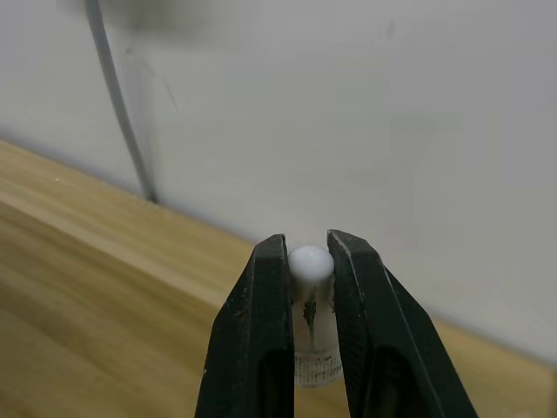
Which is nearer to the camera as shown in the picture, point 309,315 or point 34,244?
point 309,315

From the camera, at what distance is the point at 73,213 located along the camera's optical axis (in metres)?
0.237

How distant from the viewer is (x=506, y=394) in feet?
0.569

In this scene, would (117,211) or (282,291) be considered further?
(117,211)

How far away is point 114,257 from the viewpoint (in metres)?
0.212

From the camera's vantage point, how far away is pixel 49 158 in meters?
0.285

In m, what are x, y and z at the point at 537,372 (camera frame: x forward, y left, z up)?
(0.184, -0.143, -0.089)

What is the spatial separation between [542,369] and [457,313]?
0.170 feet

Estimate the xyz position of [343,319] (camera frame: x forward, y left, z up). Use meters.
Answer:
(0.079, -0.015, -0.026)

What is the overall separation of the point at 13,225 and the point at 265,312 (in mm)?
234

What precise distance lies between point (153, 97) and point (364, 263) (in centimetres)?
18.0

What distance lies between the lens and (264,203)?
21.8 centimetres

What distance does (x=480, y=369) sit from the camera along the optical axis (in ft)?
0.595

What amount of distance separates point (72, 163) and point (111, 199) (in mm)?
83

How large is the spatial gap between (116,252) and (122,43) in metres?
0.125

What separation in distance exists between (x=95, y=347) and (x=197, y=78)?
0.488 ft

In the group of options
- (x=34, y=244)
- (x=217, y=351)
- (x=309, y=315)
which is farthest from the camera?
(x=34, y=244)

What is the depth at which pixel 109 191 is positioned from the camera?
259mm

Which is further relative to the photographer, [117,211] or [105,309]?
[117,211]

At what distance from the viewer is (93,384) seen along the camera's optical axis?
15.7 cm

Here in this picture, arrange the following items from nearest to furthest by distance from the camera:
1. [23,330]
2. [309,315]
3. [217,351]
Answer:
[217,351] → [309,315] → [23,330]

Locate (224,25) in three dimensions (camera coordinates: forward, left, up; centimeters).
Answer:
(15.9, 2.5, 8.6)

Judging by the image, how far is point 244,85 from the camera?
0.173 metres
